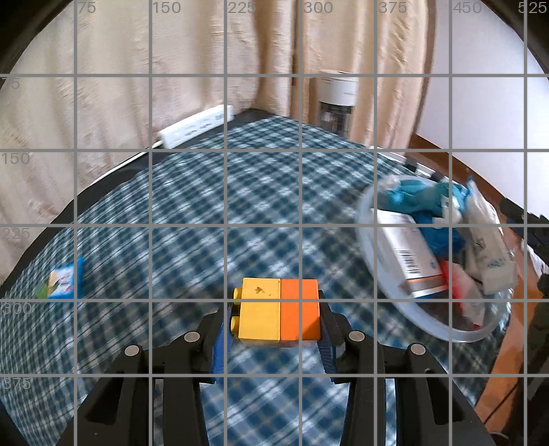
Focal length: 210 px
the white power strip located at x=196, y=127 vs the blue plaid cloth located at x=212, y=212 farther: the white power strip
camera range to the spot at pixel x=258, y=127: 42 cm
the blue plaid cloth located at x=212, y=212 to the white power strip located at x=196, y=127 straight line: 28 cm
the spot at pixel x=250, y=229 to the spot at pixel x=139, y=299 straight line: 15 cm
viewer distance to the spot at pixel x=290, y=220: 24 cm
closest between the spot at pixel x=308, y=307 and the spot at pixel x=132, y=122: the spot at pixel x=308, y=307
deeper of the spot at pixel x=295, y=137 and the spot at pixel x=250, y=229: the spot at pixel x=295, y=137
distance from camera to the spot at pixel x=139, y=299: 18 cm
